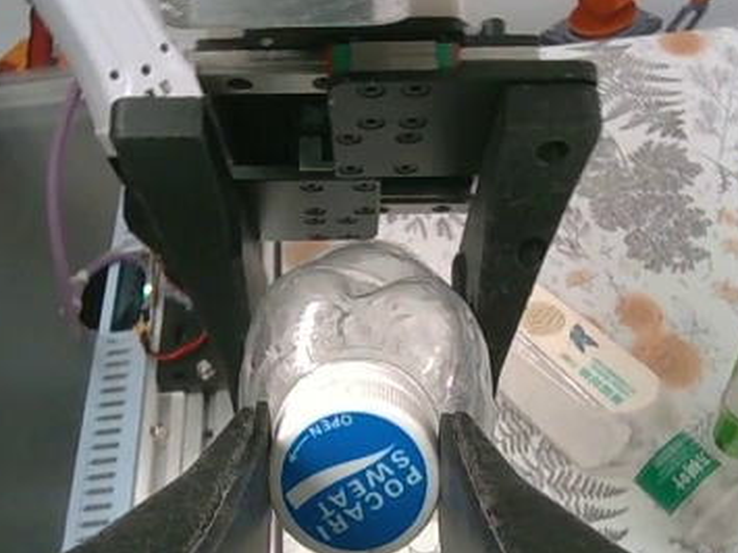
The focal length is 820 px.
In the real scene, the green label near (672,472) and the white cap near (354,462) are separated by 0.37 m, point to point.
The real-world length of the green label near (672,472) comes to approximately 0.04 m.
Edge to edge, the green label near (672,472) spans 0.03 m.
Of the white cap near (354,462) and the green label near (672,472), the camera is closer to the white cap.
